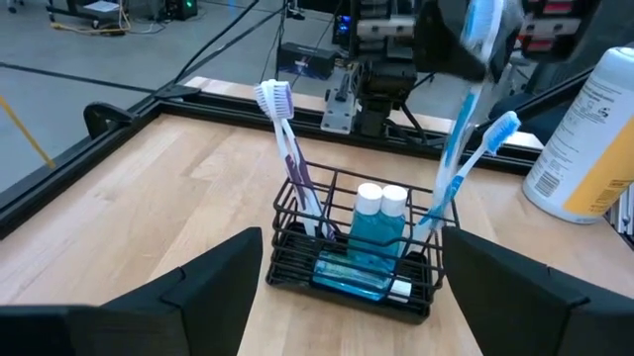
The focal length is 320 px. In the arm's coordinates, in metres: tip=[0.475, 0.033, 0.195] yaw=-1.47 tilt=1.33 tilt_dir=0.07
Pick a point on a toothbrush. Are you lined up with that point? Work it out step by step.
Toothbrush: at (505, 127)
Where the gripper would land if lowered vertically: below the image
Gap right in the image ≈ 0.143 m
Gap up in the image ≈ 0.160 m
Image right, in the arm's axes = (cos(yaw), sin(yaw)) = (cos(-1.47), sin(-1.47)) = (0.101, -0.995)
Image up, in the arm's axes = (-sin(yaw), cos(yaw)) = (0.995, 0.101)
Move = gap right × image right + gap up × image up = 0.143 × (0.101, -0.995) + 0.160 × (0.995, 0.101) = (0.174, -0.126) m
New position = tip + move = (0.475, 0.033) + (0.174, -0.126) = (0.649, -0.093) m
Distance to move = √(0.174² + (-0.126)²) = 0.215 m
Lined up (within 0.02 m)? 0.215 ≥ 0.02, so no
